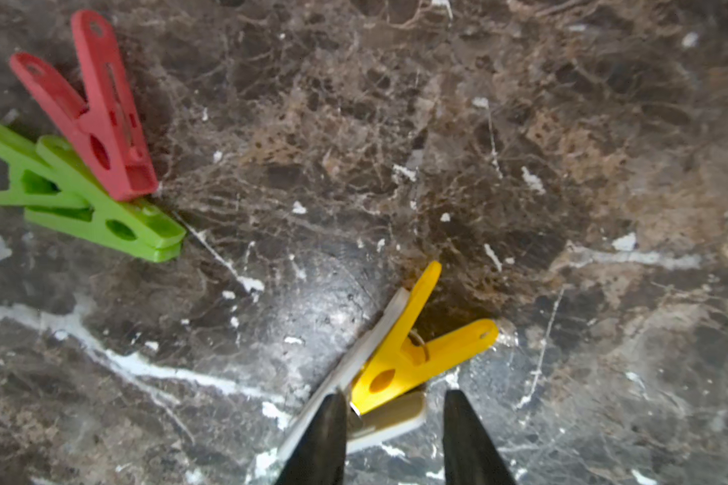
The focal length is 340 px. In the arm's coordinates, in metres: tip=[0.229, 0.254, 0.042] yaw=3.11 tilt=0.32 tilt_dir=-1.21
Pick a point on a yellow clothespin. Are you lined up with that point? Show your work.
Yellow clothespin: pixel (403, 365)
Going straight down, the gripper lands at: (402, 368)
Error right in the picture ≈ 0.000 m
Error up in the picture ≈ 0.001 m
Picture right, in the arm's axes = (cos(yaw), sin(yaw)) = (cos(3.11), sin(3.11)) = (-1.000, 0.032)
Picture up, in the arm's axes = (-sin(yaw), cos(yaw)) = (-0.032, -1.000)
Move = error right * picture right + error up * picture up = 0.000 * (-1.000, 0.032) + 0.001 * (-0.032, -1.000) = (0.000, -0.001) m
Goal = tip + move = (0.229, 0.254) + (0.000, -0.001) = (0.229, 0.253) m
Length of the move = sqrt(0.000^2 + (-0.001)^2) = 0.001 m
Lined up (within 0.02 m)? 0.001 < 0.02, so yes
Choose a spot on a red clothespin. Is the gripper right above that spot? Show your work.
Red clothespin: pixel (100, 127)
Going straight down, the gripper lands at: (402, 368)
Error right in the picture ≈ -0.099 m
Error up in the picture ≈ 0.074 m
Picture right, in the arm's axes = (cos(yaw), sin(yaw)) = (cos(3.11), sin(3.11)) = (-1.000, 0.032)
Picture up, in the arm's axes = (-sin(yaw), cos(yaw)) = (-0.032, -1.000)
Move = error right * picture right + error up * picture up = -0.099 * (-1.000, 0.032) + 0.074 * (-0.032, -1.000) = (0.097, -0.077) m
Goal = tip + move = (0.229, 0.254) + (0.097, -0.077) = (0.326, 0.177) m
Length of the move = sqrt(0.097^2 + (-0.077)^2) = 0.124 m
Lined up (within 0.02 m)? 0.124 >= 0.02, so no
